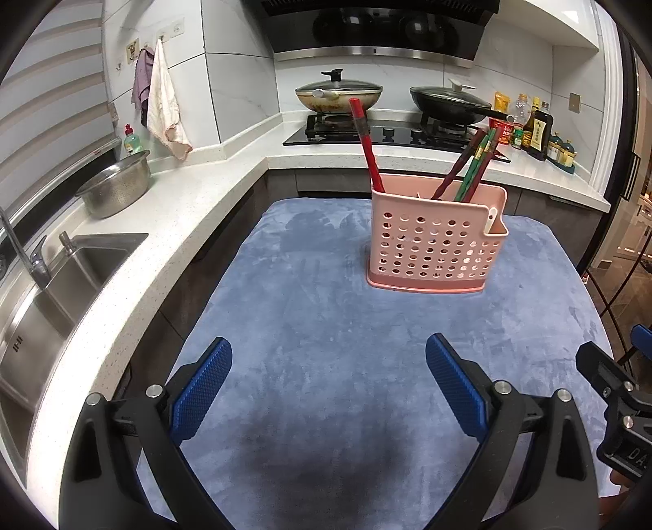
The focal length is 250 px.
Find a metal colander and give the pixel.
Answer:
(116, 189)

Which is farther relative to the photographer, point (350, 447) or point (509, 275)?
point (509, 275)

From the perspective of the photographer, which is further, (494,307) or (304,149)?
(304,149)

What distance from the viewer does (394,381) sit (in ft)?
0.815

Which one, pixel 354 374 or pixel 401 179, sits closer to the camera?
pixel 354 374

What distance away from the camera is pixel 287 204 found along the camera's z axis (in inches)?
21.12

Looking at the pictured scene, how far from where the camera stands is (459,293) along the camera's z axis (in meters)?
0.329

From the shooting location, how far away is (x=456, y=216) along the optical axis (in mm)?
250

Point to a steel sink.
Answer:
(61, 281)

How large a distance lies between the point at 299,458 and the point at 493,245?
1.099ft

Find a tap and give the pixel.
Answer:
(39, 272)

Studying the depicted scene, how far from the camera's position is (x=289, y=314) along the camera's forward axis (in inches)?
12.87

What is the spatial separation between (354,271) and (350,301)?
58mm

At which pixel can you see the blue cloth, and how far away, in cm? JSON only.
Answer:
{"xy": [326, 326], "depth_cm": 31.0}

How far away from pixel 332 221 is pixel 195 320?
1.068 ft

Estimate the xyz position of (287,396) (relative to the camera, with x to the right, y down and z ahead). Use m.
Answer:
(-0.043, 0.144, 0.245)

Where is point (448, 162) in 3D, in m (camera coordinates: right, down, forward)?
(0.329, -0.278, 0.583)

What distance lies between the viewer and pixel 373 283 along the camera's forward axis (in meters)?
0.353

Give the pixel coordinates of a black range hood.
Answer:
(375,29)

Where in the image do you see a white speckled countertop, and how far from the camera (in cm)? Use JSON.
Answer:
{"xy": [195, 191], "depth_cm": 51.6}

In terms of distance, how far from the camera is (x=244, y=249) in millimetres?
433

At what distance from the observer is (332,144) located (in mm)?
697

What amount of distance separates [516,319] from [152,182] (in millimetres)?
986
